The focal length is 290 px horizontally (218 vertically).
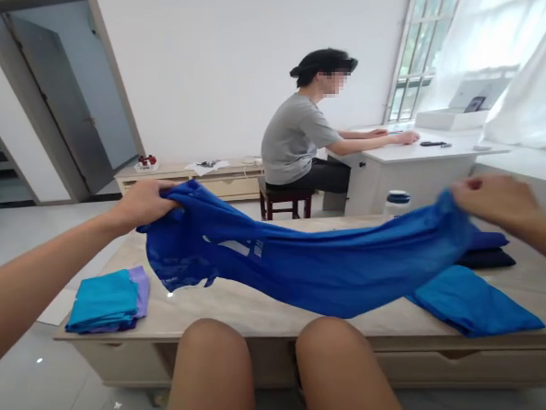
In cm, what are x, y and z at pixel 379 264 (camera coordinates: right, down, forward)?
(18.6, 14.5, 56.1)

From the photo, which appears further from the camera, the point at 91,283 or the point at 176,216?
the point at 91,283

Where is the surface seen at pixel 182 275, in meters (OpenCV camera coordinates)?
(-0.193, 0.202, 0.579)

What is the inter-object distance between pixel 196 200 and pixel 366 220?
125.7 centimetres

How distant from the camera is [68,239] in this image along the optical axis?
0.845ft

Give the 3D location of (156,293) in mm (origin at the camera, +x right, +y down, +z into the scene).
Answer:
(-347, 353, 787)

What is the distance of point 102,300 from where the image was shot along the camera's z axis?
0.663m

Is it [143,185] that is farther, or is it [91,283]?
[91,283]

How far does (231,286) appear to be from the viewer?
862mm

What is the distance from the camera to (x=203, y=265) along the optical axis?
54.8 centimetres

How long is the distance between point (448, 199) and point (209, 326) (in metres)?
0.483

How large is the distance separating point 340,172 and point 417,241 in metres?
1.239

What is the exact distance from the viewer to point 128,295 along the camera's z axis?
2.327ft

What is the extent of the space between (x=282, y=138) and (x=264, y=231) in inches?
47.08

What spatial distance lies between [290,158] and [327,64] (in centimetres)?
56.2

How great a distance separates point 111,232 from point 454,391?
1.088 metres

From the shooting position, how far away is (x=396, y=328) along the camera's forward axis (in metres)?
0.708

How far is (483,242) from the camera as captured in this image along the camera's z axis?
73.2 centimetres

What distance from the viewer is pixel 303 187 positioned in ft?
5.539

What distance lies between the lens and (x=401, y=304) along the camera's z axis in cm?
77.9
